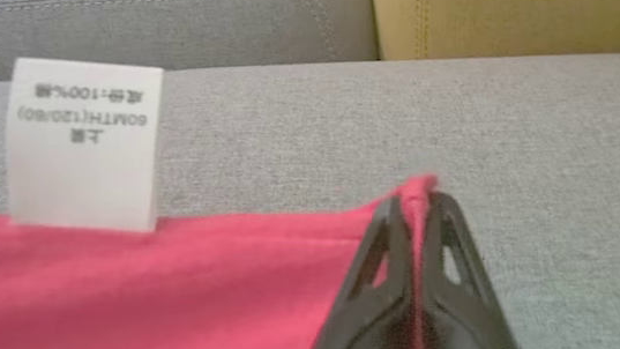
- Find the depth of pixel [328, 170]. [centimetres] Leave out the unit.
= 21.2
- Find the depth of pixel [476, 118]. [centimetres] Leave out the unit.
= 23.0
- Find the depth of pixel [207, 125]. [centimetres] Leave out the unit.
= 24.2
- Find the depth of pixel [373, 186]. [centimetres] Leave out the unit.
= 20.2
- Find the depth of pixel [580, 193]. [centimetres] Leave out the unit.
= 19.1
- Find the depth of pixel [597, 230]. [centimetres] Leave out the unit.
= 17.8
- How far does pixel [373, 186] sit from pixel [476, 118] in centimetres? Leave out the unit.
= 6.1
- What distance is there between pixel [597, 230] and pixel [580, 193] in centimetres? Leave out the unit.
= 1.8
